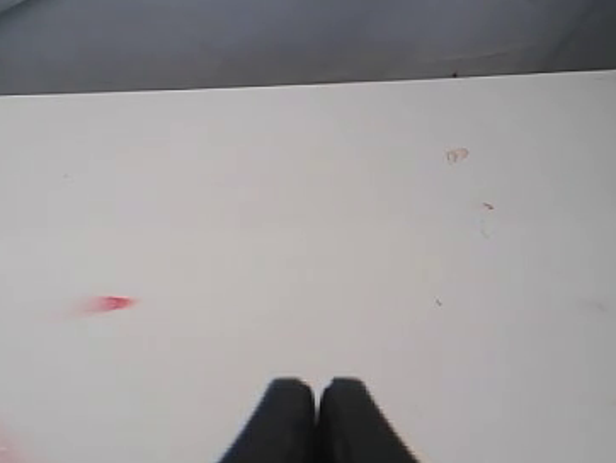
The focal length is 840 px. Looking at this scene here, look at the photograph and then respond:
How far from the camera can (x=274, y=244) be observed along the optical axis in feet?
1.623

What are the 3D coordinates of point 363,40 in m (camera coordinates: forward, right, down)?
(0.997, 0.065, -0.226)

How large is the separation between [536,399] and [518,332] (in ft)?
0.151

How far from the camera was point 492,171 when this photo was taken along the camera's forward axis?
0.552m

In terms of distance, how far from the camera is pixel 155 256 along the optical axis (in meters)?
0.492

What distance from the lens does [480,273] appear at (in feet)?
1.501

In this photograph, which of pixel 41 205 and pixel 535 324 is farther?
pixel 41 205

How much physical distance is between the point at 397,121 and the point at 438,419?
30.3cm

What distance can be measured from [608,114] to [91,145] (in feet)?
1.239

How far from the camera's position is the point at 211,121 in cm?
64.4

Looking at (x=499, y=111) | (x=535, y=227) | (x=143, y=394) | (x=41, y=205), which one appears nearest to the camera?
(x=143, y=394)

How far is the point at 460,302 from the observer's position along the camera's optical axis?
43.7cm

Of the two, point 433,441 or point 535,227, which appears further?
point 535,227

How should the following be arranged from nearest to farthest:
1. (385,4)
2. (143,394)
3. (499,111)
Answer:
1. (143,394)
2. (499,111)
3. (385,4)

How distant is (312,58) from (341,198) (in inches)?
20.20

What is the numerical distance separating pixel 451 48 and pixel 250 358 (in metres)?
0.679

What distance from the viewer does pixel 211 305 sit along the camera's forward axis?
448mm

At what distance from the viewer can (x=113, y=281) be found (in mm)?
472

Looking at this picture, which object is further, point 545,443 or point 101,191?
point 101,191

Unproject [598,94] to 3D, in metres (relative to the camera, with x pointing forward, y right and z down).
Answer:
(0.641, 0.219, -0.103)

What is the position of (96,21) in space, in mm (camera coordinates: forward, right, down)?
(998, -250, -248)

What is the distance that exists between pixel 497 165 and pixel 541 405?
0.729 feet

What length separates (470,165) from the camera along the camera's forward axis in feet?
1.833
